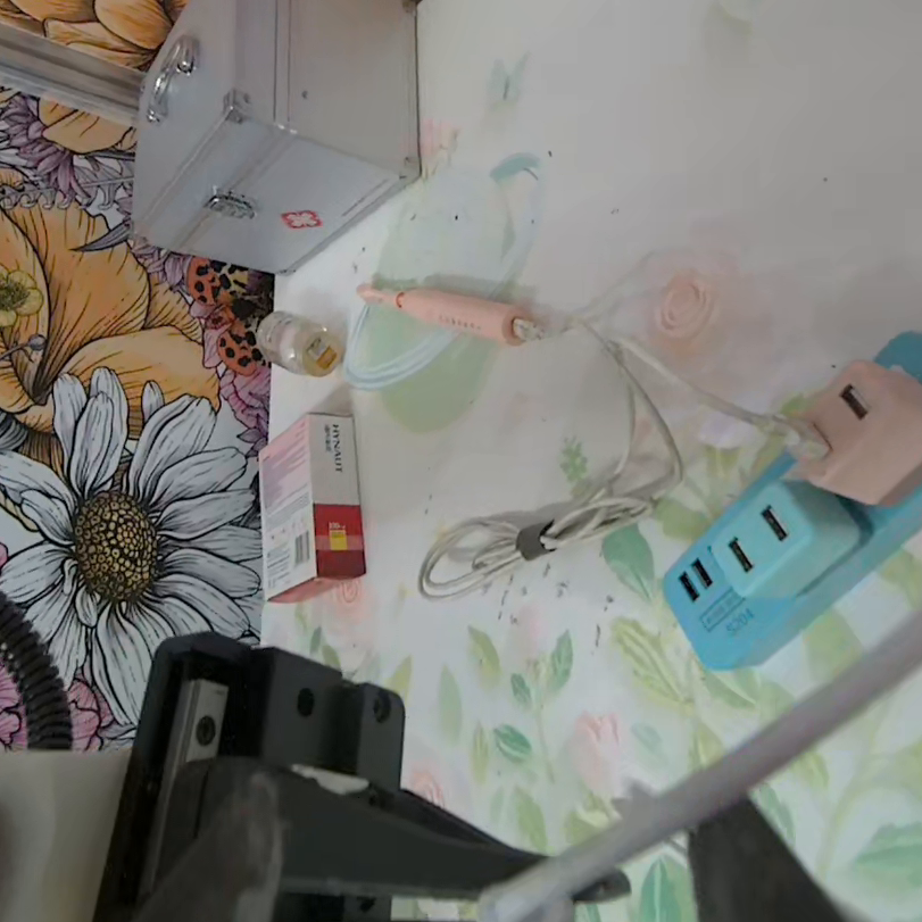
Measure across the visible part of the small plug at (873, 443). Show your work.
Actual size ≈ 4.9 cm
Edges: (824, 391), (915, 488)
Apparent size = √((915 - 824)² + (488 - 391)²) = 133 px
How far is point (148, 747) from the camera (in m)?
0.170
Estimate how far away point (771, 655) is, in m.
0.355
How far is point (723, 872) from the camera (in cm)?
8.2
